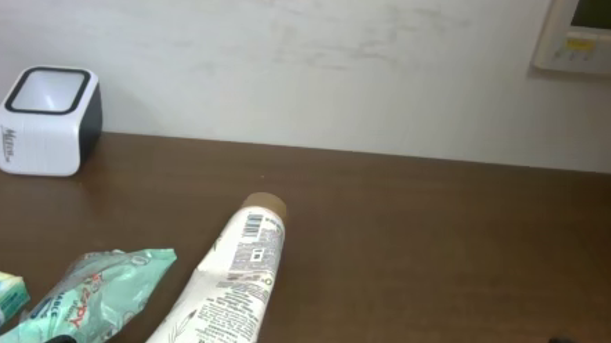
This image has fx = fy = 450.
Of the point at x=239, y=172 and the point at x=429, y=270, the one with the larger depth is the point at x=239, y=172.
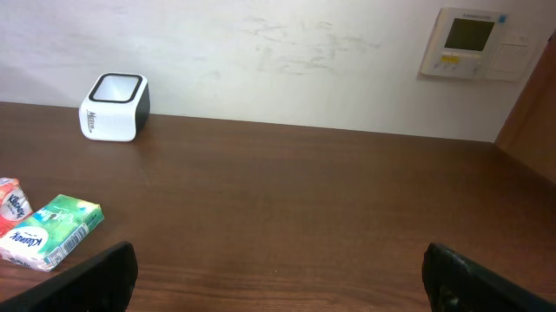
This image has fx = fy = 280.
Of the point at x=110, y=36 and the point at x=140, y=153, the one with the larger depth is the point at x=110, y=36.
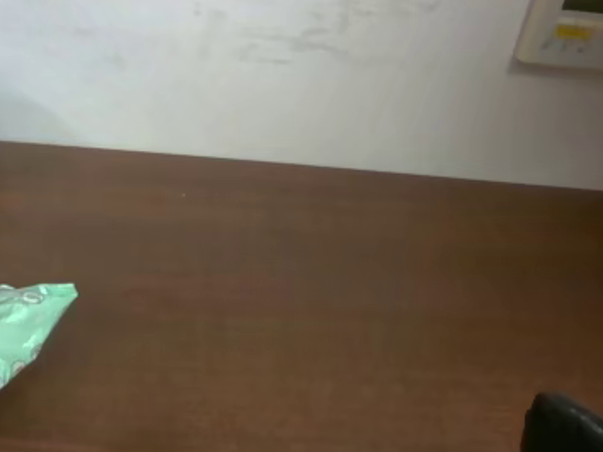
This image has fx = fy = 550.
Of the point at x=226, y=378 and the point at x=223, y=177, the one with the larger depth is the point at x=223, y=177.
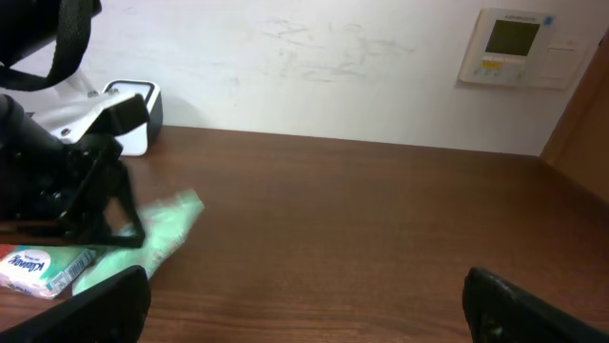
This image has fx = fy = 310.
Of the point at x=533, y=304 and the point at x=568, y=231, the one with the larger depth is the point at x=568, y=231.
